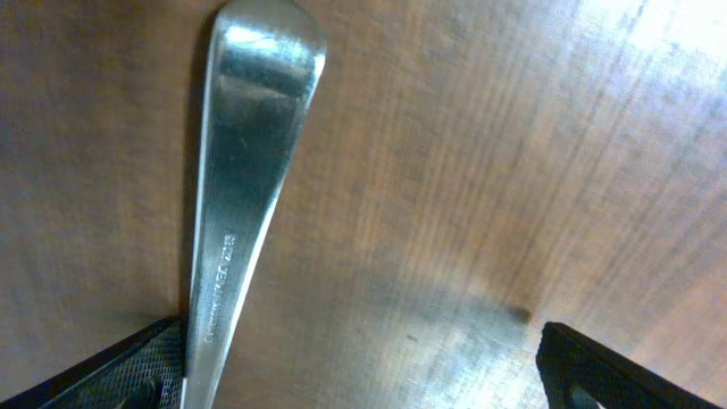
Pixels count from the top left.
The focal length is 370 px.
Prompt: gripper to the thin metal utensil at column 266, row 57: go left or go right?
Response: left

